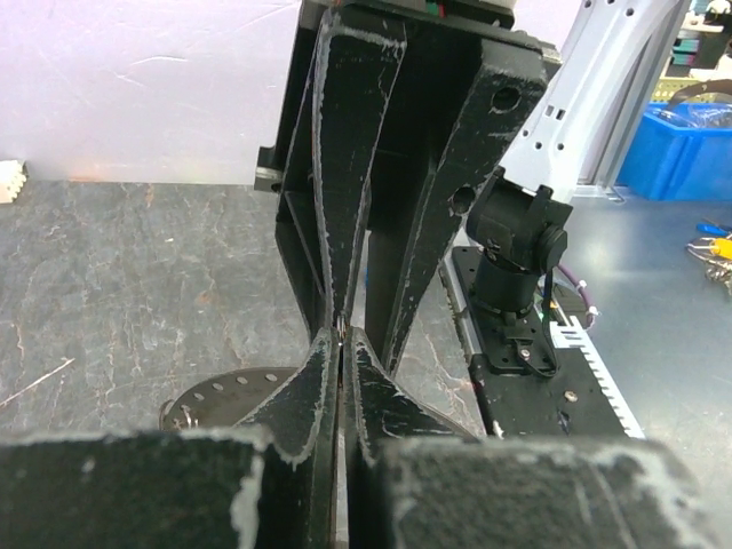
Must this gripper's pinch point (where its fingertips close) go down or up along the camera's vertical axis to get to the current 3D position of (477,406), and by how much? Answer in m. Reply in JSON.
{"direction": "down", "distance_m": 0.098}

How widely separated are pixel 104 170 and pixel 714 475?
82.6cm

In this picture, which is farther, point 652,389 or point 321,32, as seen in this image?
point 652,389

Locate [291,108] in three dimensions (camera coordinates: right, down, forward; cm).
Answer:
(-2.7, -5.9, 17.3)

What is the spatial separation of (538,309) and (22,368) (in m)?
0.516

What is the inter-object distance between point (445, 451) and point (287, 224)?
0.572 ft

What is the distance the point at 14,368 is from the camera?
430mm

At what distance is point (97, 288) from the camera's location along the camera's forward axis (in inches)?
20.51

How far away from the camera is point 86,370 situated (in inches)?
17.12

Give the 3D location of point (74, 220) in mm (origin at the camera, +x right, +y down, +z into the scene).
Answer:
(-375, -70, 621)

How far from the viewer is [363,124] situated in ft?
0.455

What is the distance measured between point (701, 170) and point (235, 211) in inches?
26.67

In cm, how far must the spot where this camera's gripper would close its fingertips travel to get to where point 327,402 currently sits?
5.5

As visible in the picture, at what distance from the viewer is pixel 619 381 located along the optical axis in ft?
1.555

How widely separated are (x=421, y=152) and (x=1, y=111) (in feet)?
2.539

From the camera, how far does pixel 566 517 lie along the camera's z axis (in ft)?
0.100

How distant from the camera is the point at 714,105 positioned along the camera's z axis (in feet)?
2.442

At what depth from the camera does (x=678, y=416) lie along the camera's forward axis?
44.5 cm

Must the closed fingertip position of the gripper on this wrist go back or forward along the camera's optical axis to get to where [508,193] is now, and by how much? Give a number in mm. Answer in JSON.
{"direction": "forward", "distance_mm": 299}

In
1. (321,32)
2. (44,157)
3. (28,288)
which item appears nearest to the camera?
(321,32)

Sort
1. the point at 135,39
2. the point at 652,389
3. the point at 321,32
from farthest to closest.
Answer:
the point at 135,39, the point at 652,389, the point at 321,32

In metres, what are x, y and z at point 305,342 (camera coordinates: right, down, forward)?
(-0.059, 0.067, 0.484)

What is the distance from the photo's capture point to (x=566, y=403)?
1.464 ft

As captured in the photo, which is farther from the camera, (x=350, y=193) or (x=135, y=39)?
(x=135, y=39)

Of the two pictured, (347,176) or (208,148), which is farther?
(208,148)

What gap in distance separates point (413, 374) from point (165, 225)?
377 millimetres

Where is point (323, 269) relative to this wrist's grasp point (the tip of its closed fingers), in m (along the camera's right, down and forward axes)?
(-0.008, -0.021, 0.027)
